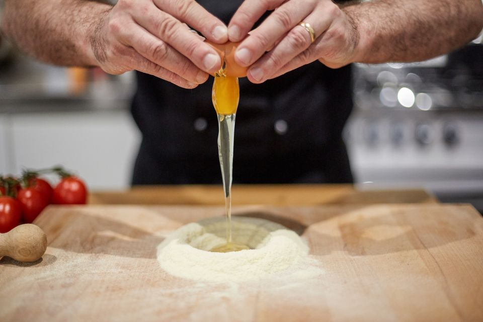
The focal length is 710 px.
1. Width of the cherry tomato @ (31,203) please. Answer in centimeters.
4.3 cm or so.
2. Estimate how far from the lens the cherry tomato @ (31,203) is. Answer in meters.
0.869 m.
